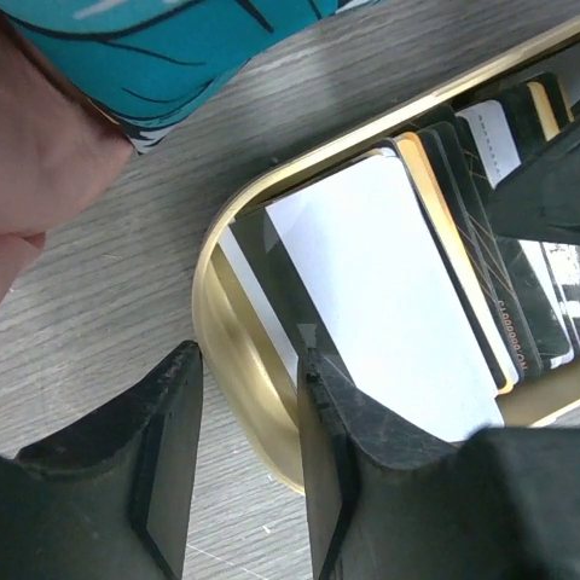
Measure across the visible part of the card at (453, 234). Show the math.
Actual span ~ 8.0 cm
Opposite edges: (410, 133), (516, 382)
Span in pixels = sqrt((516 - 410)**2 + (382 - 133)**2) = 271 px
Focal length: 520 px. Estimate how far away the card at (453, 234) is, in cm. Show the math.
Distance = focal length * actual span / span in pixels = 520 * 8.0 / 271 = 15.4 cm
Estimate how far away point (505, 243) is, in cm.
14.8
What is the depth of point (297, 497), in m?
0.198
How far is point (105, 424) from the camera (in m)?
0.087
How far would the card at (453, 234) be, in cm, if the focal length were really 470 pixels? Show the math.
Distance = focal length * actual span / span in pixels = 470 * 8.0 / 271 = 13.9 cm
